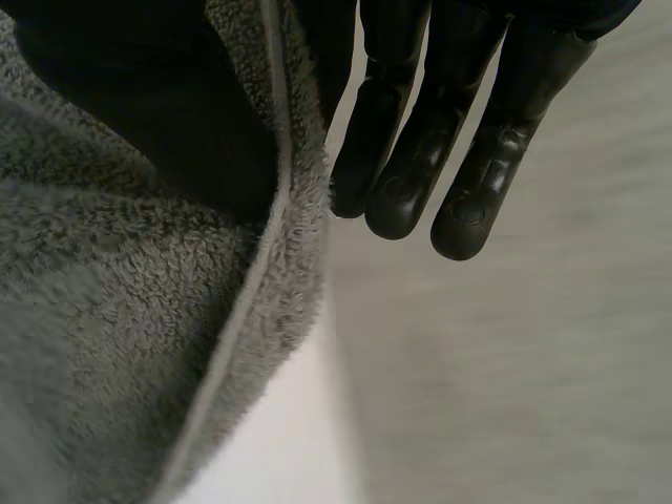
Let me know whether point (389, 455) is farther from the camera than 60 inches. No
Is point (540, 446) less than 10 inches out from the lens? No
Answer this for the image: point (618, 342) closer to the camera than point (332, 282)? Yes
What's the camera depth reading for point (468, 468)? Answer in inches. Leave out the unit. 22.6
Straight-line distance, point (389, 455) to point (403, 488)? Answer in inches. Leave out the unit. 2.0
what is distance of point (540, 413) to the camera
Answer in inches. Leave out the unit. 21.1
